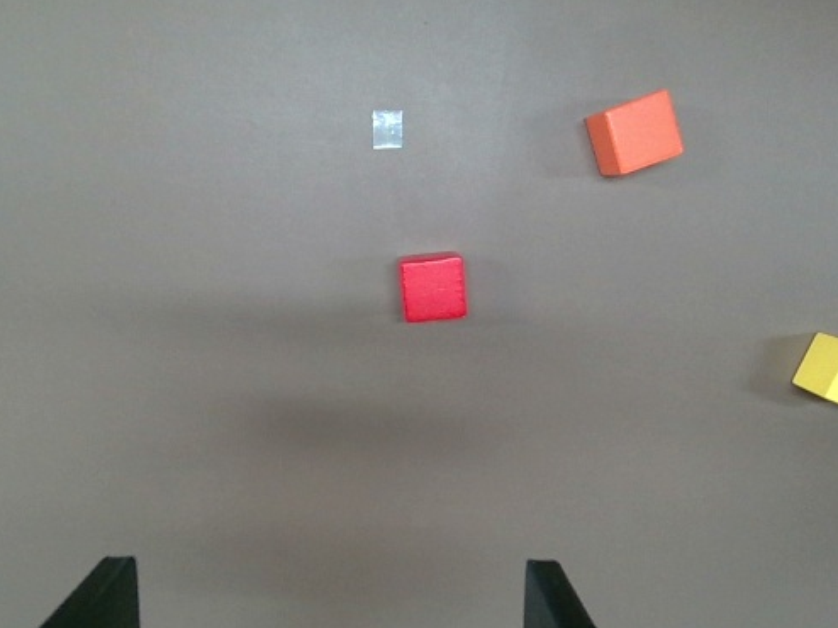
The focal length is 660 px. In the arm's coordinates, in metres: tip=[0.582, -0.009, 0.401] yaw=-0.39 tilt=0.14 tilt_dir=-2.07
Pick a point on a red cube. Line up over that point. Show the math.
Red cube: pixel (433, 287)
Going straight down, the gripper lands at: (369, 295)
Offset right in the image: about 0.052 m
Offset up in the image: about 0.011 m
Image right, in the arm's axes = (cos(yaw), sin(yaw)) = (cos(-0.39), sin(-0.39)) = (0.925, -0.380)
Image up, in the arm's axes = (-sin(yaw), cos(yaw)) = (0.380, 0.925)
Move = offset right * image right + offset up * image up = 0.052 * (0.925, -0.380) + 0.011 * (0.380, 0.925) = (0.052, -0.010) m
Target = tip + move = (0.582, -0.009) + (0.052, -0.010) = (0.634, -0.019) m
Length of the move = sqrt(0.052^2 + (-0.010)^2) = 0.053 m
Already lined up (within 0.02 m)? 0.053 >= 0.02, so no
